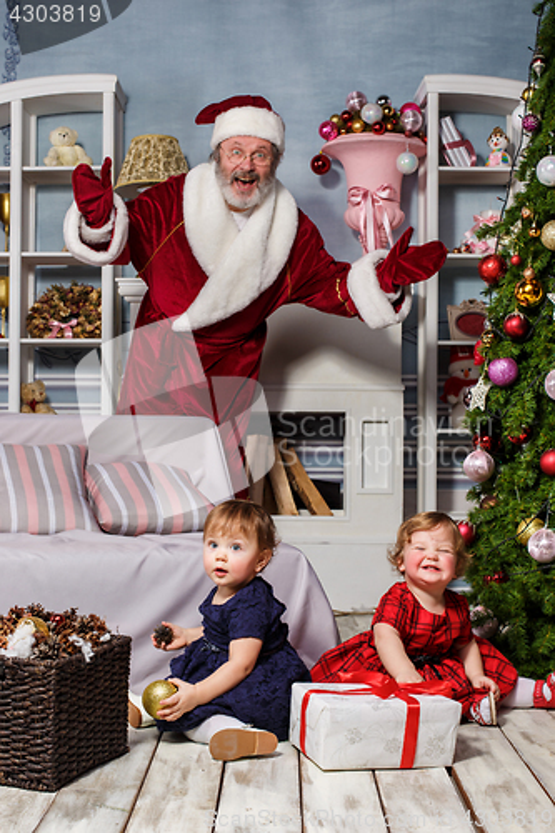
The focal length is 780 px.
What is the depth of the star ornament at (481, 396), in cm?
225.8
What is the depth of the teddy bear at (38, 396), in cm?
362.1
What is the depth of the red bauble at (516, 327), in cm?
212.2
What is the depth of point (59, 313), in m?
3.613
